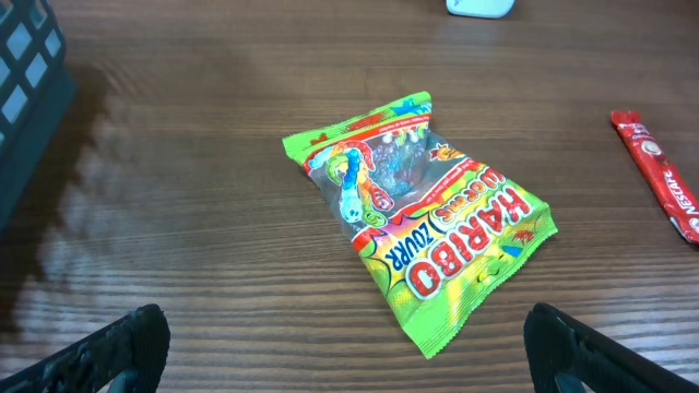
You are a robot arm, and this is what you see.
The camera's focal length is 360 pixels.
- hmm, the green-and-red packet... left of my hand or right?
- Right.
- Advance the TCP 430 mm along its approach direction: would it remain short of the slim red stick sachet? Return a boolean.
- False
- How far do the fingertips need to slide left or right to match up with the slim red stick sachet in millimeters?
- Right: 283 mm.
- In gripper-forward terms, how far away is the green-and-red packet from the tips in millimeters?
- 138 mm.
